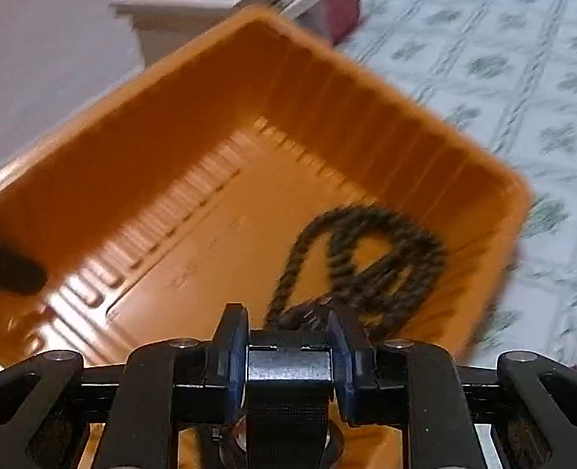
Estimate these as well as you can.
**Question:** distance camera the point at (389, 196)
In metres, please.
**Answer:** 0.349 metres.

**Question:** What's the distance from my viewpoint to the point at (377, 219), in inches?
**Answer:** 13.3 inches.

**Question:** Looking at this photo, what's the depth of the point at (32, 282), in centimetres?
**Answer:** 25.4 centimetres.

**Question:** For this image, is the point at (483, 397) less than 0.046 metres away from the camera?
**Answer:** No.

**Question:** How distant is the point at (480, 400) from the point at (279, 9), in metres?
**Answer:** 0.445 metres.

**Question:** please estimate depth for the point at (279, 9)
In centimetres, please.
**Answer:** 46.8 centimetres.

